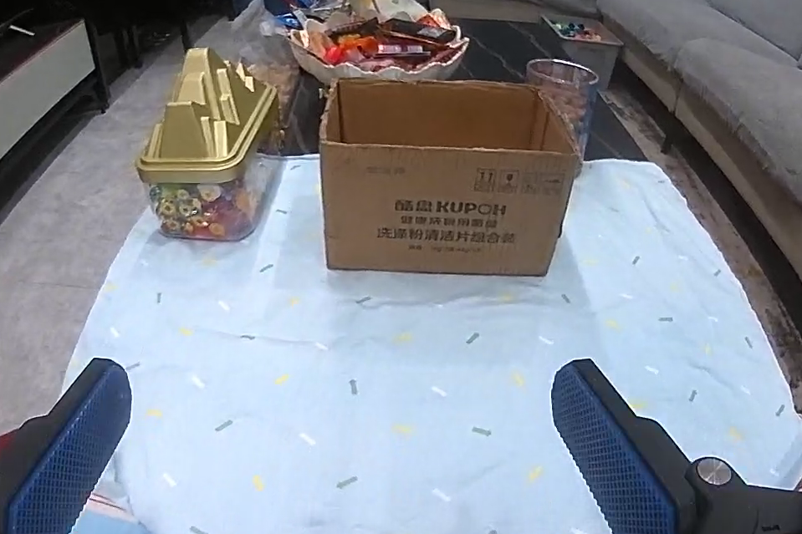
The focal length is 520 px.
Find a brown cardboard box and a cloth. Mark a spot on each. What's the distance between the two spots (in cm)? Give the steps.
Brown cardboard box: at (452, 179), depth ≈ 44.2 cm
Cloth: at (330, 435), depth ≈ 38.0 cm
Gap across the image ≈ 23.0 cm
Depth gap = 44.2 - 38.0 = 6.2 cm
Total distance = sqrt(gap across the image^2 + depth gap^2) = sqrt(23.0^2 + 6.2^2) = 23.8 cm
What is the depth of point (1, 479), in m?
0.062
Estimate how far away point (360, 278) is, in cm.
51.7
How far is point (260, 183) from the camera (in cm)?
60.1
